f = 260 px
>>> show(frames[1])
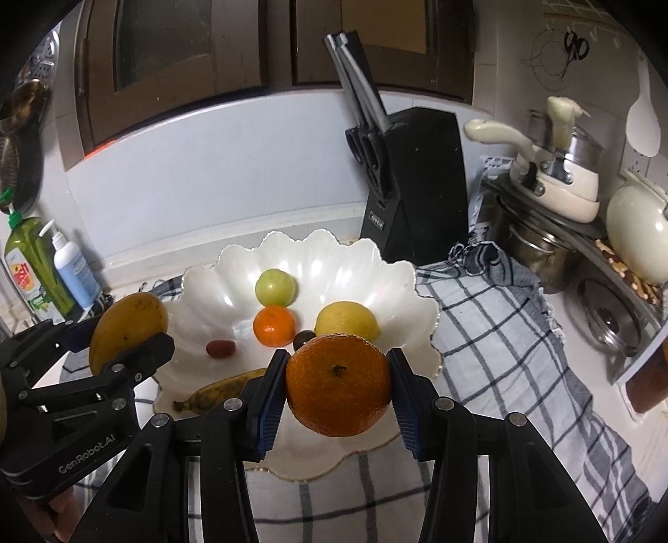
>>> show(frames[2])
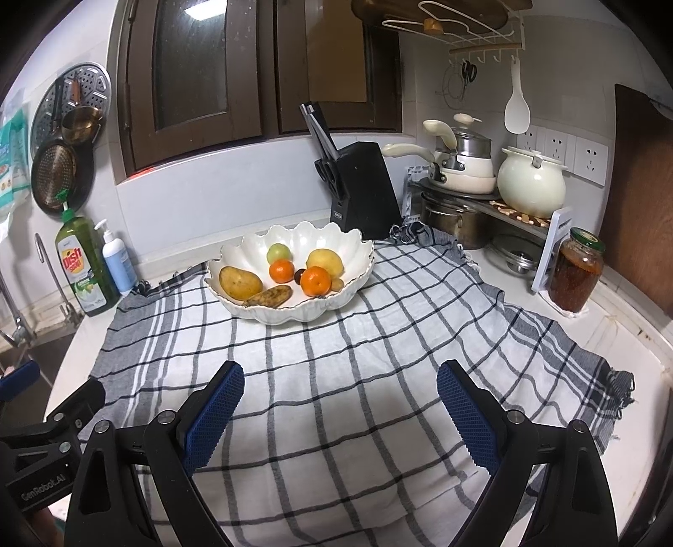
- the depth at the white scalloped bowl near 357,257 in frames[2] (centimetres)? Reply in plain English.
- That's 46.5 cm.
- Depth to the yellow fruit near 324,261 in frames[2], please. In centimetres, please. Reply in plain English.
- Its depth is about 43.0 cm.
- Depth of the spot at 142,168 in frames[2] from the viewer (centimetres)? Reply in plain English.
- Maybe 44.3 cm.
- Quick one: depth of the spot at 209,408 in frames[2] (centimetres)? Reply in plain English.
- That's 7.5 cm.
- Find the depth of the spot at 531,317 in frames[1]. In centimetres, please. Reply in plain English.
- Its depth is about 28.6 cm.
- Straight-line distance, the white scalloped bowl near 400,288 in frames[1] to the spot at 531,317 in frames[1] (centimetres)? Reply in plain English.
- approx 20.8 cm
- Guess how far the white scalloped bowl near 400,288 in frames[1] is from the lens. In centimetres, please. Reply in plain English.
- The camera is 27.5 cm from the white scalloped bowl near 400,288 in frames[1].
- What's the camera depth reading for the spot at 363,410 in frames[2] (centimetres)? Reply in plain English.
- About 25.8 cm from the camera.
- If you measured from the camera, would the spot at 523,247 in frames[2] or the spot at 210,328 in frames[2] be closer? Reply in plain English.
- Should be the spot at 210,328 in frames[2].
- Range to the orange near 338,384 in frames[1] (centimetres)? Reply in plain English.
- Roughly 8.8 cm.
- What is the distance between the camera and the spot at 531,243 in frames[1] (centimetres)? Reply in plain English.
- 30.0 cm or so.
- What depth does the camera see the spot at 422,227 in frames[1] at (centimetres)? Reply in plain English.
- Approximately 33.2 cm.
